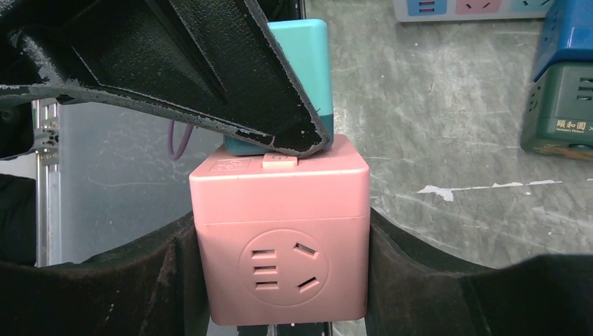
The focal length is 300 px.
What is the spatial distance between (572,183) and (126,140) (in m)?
0.554

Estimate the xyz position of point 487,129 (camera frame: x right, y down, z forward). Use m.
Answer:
(0.171, -0.035, 0.279)

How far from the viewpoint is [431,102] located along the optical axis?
300 mm

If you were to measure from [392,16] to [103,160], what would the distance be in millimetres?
485

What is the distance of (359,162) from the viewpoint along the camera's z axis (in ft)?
0.332

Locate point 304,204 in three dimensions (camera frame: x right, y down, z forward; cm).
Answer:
(0.1, 1.2, 9.6)

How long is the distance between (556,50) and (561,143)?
0.065 metres

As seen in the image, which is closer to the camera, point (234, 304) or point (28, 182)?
point (234, 304)

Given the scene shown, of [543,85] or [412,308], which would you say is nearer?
[412,308]

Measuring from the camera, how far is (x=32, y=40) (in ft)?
0.273

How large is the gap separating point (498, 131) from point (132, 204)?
0.488 m

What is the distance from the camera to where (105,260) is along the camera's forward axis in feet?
0.238

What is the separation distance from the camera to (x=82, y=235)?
1.677 ft

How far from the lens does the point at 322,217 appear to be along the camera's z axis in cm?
9.7

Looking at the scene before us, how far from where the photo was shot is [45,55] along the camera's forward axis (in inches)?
3.34

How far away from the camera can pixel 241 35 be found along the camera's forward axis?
88mm

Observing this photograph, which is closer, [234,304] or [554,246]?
[234,304]

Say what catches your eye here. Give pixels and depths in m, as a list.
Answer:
- pink cube [282, 239]: 0.099 m
